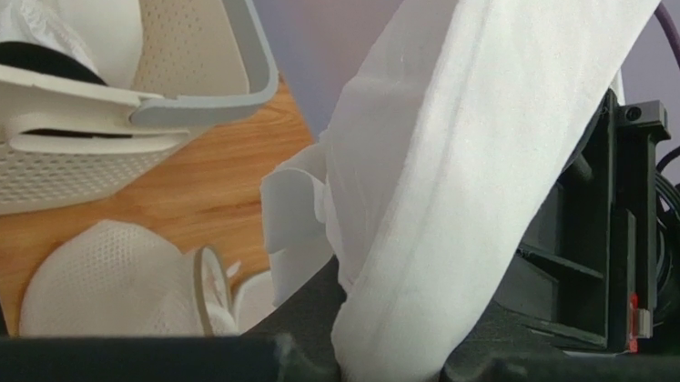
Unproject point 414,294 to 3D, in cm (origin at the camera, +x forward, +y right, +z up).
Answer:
(7.0, 0.9, -1.2)

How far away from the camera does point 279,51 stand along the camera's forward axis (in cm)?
88.6

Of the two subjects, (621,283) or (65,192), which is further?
(65,192)

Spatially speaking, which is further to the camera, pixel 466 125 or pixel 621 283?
pixel 621 283

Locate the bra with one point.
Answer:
(492, 95)

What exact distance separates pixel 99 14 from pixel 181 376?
1.805ft

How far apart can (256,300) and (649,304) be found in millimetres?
466

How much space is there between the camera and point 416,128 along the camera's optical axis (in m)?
0.070

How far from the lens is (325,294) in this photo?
0.095 meters

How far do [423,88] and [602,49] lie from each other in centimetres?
2.7

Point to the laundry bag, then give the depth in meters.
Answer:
[102,279], 0.476 meters

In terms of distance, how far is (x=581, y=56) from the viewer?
7.7 centimetres

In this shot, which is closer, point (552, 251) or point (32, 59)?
point (552, 251)

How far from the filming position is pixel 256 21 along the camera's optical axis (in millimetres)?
482

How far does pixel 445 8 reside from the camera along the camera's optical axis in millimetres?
75

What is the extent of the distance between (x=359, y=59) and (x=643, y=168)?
62.9cm

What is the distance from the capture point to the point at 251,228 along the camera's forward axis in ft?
2.192

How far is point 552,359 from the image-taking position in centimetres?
3.3

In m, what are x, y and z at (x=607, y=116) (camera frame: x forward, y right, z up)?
(0.211, 0.100, 0.028)
